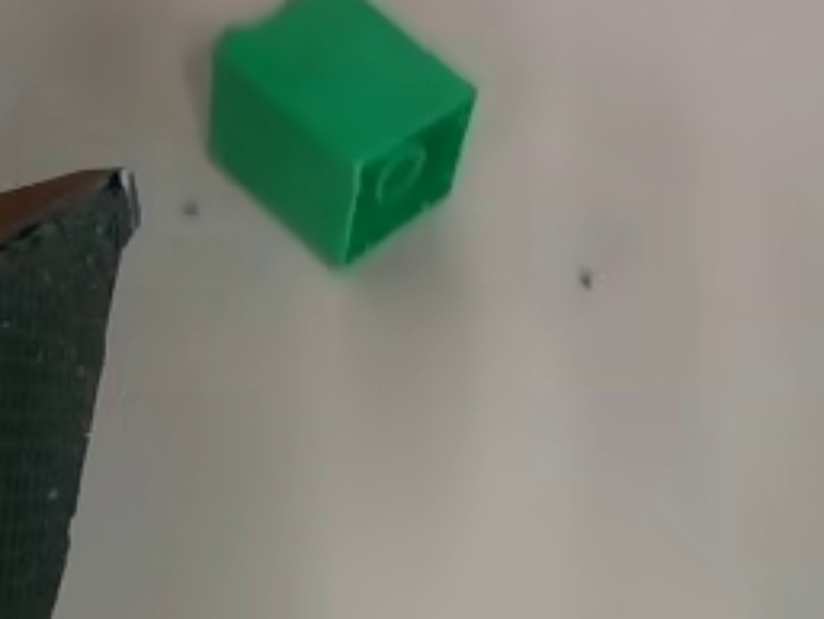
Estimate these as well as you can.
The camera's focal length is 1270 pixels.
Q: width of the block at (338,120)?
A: ~5.0 cm
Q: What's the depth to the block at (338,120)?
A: ~22.4 cm
